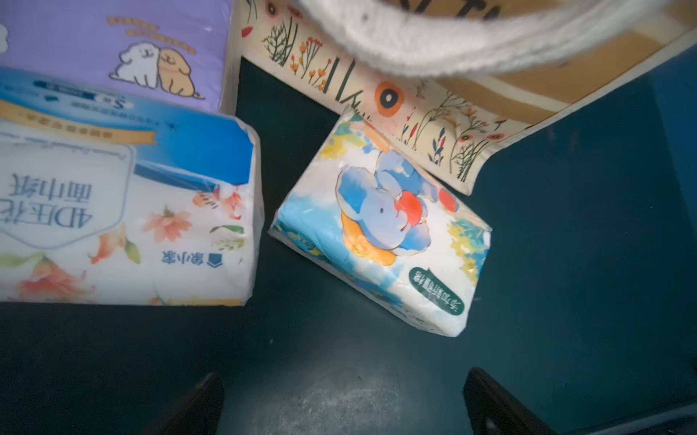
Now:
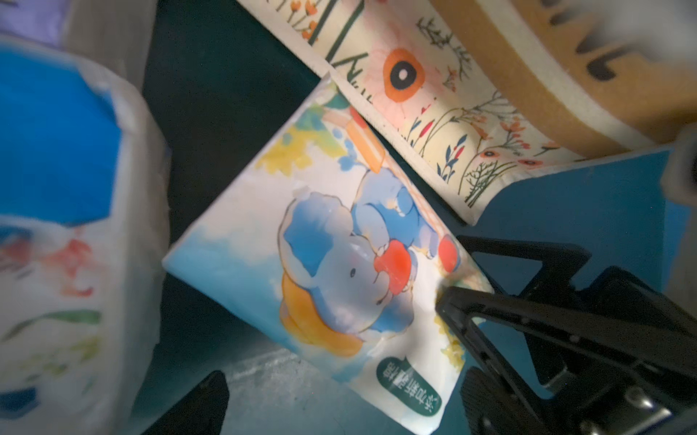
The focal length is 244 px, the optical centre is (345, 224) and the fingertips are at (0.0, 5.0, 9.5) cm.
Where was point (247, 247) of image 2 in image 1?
[320, 199]
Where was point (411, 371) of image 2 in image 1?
[435, 279]
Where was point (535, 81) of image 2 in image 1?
[468, 76]
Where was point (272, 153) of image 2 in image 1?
[324, 149]
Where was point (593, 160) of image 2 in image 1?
[537, 125]
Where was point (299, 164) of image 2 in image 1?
[341, 153]
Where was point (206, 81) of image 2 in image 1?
[266, 126]
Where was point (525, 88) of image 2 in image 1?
[465, 82]
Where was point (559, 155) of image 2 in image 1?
[511, 126]
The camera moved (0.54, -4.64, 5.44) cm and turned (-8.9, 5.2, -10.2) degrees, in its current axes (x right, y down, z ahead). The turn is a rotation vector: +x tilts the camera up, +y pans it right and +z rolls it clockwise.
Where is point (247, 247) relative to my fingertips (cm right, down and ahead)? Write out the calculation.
Match in image 1: (320, 199)
Lens distortion: small
Corrected for the turn = (320, 199) rotated by (8.9, -5.2, 10.2) degrees = (305, 153)
Disparity in y = 153 - 247 = -94 px
Pixels from centre = 153 - 224 = -71 px
Depth = (focal length * move down - pixels from centre * move ahead) / disparity = (244 * (-4.64) - (-71) * 5.44) / (-94) = (-1132.16 - (-386.24)) / (-94) = -745.92 / (-94) = 7.9 cm
Right of the camera = (x - centre x) * depth / focal length = (247 - 345) * 7.9 / 244 = -3.2 cm
Down from the camera = (y - centre y) * depth / focal length = (247 - 224) * 7.9 / 244 = 0.7 cm
Offset = (right, down, depth) - fingertips = (-3.2, 0.7, 7.9) - (0.0, 5.0, 9.5) = (-3.2, -4.3, -1.6) cm
Is that point where the fingertips would close? no
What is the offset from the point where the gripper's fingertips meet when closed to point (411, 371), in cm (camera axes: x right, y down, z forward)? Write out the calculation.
Match in image 1: (435, 279)
Lens distortion: small
Corrected for the turn = (435, 279) rotated by (8.9, -5.2, 10.2) degrees = (401, 252)
Disparity in y = 252 - 371 = -119 px
Pixels from centre = 252 - 224 = 28 px
Depth = (focal length * move down - pixels from centre * move ahead) / disparity = (244 * (-4.64) - 28 * 5.44) / (-119) = (-1132.16 - 152.32) / (-119) = -1284.48 / (-119) = 10.8 cm
Right of the camera ~ 2.9 cm
Down from the camera ~ 6.1 cm
Offset = (right, down, depth) - fingertips = (2.9, 6.1, 10.8) - (0.0, 5.0, 9.5) = (2.9, 1.1, 1.3) cm
Is that point where the fingertips would close? maybe
